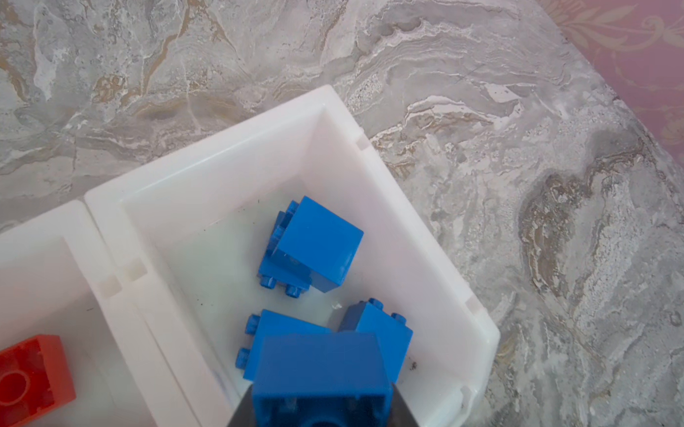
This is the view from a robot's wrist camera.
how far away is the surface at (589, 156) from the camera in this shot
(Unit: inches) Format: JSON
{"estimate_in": 13.0}

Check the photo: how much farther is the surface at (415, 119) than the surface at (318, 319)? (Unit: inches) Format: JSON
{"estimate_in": 2.9}

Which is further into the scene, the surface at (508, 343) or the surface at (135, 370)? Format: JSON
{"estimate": "surface at (508, 343)"}

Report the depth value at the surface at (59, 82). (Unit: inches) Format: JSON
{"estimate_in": 8.2}

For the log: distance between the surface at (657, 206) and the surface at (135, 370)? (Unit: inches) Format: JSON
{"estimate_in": 17.4}

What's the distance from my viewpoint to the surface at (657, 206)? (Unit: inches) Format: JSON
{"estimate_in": 13.3}

